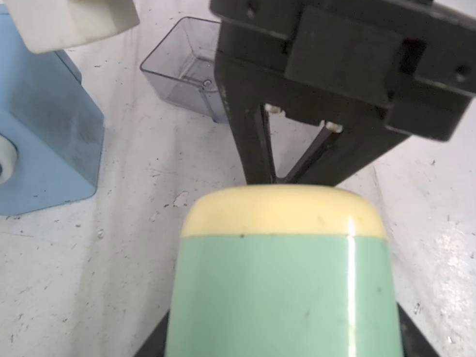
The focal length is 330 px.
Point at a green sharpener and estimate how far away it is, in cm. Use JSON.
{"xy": [284, 317], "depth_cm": 6.4}
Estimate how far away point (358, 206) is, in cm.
7.9
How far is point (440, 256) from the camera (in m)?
0.15
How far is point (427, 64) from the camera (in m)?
0.07
